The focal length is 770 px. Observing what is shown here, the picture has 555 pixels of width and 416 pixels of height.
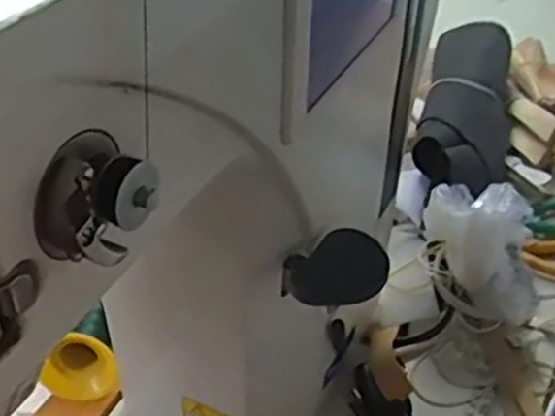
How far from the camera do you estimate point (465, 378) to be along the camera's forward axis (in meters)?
0.595

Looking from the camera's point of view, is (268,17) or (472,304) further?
(472,304)

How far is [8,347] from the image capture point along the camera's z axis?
0.226 metres

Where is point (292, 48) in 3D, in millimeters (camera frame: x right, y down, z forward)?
(6, -65, 317)

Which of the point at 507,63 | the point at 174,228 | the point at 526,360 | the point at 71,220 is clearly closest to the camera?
the point at 71,220

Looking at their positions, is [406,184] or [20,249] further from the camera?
[406,184]

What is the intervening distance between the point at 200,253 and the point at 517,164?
449mm

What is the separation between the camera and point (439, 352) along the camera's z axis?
0.608 m

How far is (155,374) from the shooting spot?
20.59 inches

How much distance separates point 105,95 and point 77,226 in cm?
4.2

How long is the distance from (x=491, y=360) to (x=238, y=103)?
0.359 meters

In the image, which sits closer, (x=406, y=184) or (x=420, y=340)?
(x=420, y=340)

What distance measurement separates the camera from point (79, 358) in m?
0.584

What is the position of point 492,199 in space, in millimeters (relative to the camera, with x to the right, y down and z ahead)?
(165, -6, 595)

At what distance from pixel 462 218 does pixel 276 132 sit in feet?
0.960

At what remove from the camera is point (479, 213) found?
0.586 metres

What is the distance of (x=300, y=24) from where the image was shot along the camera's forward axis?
31.6 centimetres

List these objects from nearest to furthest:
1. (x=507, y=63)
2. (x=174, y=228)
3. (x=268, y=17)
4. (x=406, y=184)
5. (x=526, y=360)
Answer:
(x=268, y=17) < (x=174, y=228) < (x=526, y=360) < (x=406, y=184) < (x=507, y=63)

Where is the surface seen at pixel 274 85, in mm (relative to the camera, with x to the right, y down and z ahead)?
(-1, -51, 326)

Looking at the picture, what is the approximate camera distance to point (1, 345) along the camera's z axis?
0.733 ft

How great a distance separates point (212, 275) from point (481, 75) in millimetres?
523

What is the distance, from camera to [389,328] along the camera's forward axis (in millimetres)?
633

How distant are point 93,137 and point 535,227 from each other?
0.575 metres
